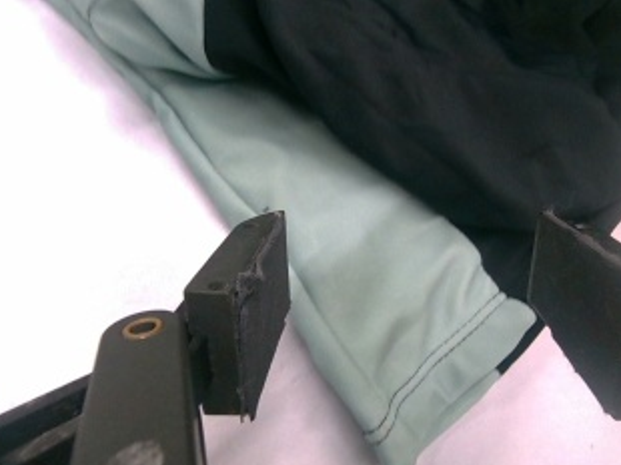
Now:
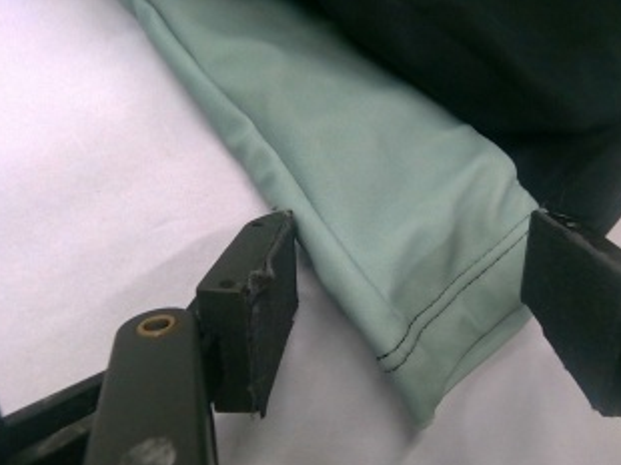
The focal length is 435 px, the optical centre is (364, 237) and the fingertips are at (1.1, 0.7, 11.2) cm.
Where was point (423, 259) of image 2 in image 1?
[402, 342]
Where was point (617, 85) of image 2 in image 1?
[565, 188]
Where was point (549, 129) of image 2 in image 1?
[506, 226]
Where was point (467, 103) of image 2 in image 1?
[443, 202]
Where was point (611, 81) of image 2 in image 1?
[560, 185]
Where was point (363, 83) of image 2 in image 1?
[356, 181]
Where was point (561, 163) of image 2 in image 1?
[518, 252]
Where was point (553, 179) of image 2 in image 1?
[512, 265]
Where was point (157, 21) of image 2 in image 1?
[174, 120]
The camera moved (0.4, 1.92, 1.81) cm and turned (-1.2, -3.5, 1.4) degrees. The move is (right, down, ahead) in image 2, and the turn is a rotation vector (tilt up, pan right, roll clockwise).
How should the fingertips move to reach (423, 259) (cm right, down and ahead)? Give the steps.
Match in image 1: (402, 342)
Lens distortion: small
With the camera's turn undone = (402, 342) rotated by (1.2, 3.5, -1.4) degrees = (431, 332)
Shift in y = 332 - 259 = 73 px
Pixels from centre = 332 - 237 = 95 px
Depth = (focal length · move down - pixels from centre · move ahead) / shift = (435 · 1.92 - 95 · 1.81) / 73 = (835.2 - 171.95) / 73 = 663.25 / 73 = 9.1 cm
Right of the camera = (x - centre x) · depth / focal length = (423 - 364) · 9.1 / 435 = 1.2 cm
Down from the camera = (y - centre y) · depth / focal length = (259 - 237) · 9.1 / 435 = 0.5 cm
From the fingertips = (right, down, depth) - fingertips = (1.2, 0.5, 9.1) - (1.1, 0.7, 11.2) = (0.1, -0.2, -2.1) cm
Between the fingers? yes
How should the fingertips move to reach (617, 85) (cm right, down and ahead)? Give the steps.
Match in image 1: (565, 188)
Lens distortion: small
With the camera's turn undone = (565, 188) rotated by (1.2, 3.5, -1.4) degrees = (597, 172)
Shift in y = 172 - 85 = 87 px
Pixels from centre = 172 - 237 = -65 px
Depth = (focal length · move down - pixels from centre · move ahead) / shift = (435 · 1.92 - (-65) · 1.81) / 87 = (835.2 - (-117.65)) / 87 = 952.85 / 87 = 11.0 cm
Right of the camera = (x - centre x) · depth / focal length = (617 - 364) · 11.0 / 435 = 6.4 cm
Down from the camera = (y - centre y) · depth / focal length = (85 - 237) · 11.0 / 435 = -3.8 cm
From the fingertips = (right, down, depth) - fingertips = (6.4, -3.8, 11.0) - (1.1, 0.7, 11.2) = (5.3, -4.5, -0.2) cm
Between the fingers? no
